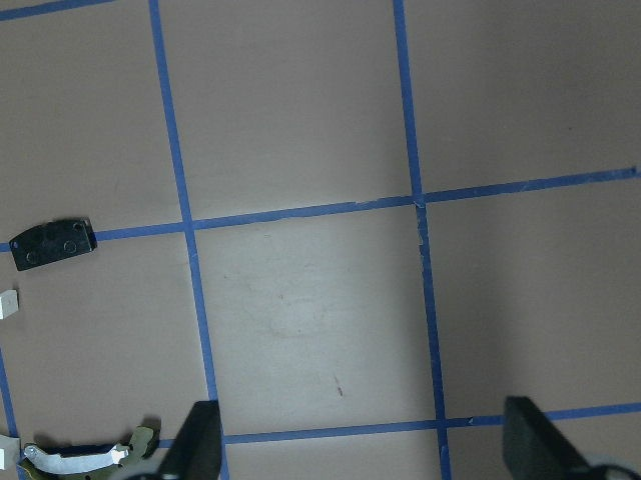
**For point column 513, row 28 and point column 236, row 449, whose distance to the camera is larger?**
point column 236, row 449

**Give me the direct distance from point column 313, row 89 to point column 547, row 275.**
0.300 metres

**Give an estimate of the distance between point column 239, row 354 and point column 236, row 449.**
0.109 metres

**At what distance from the camera does point column 415, row 278 appear?**
0.477 metres

